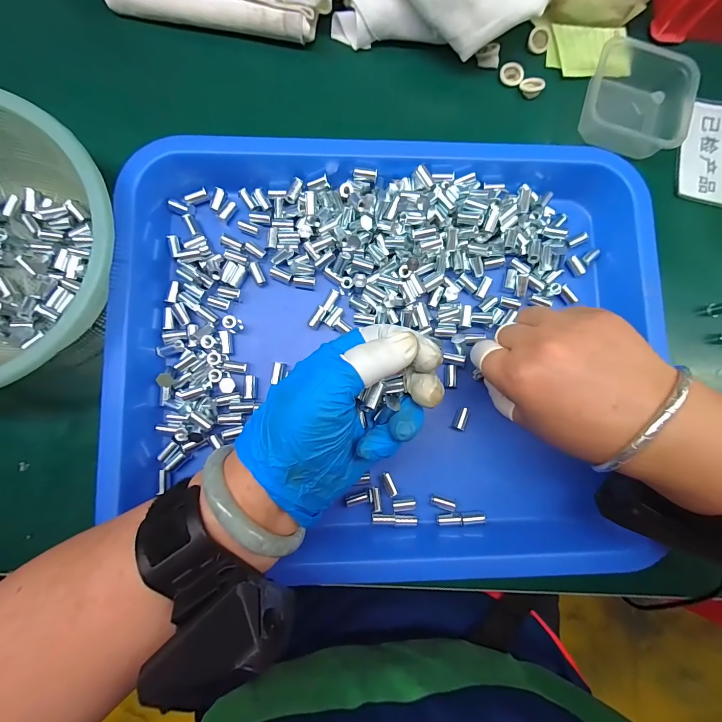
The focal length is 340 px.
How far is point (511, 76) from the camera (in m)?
0.292
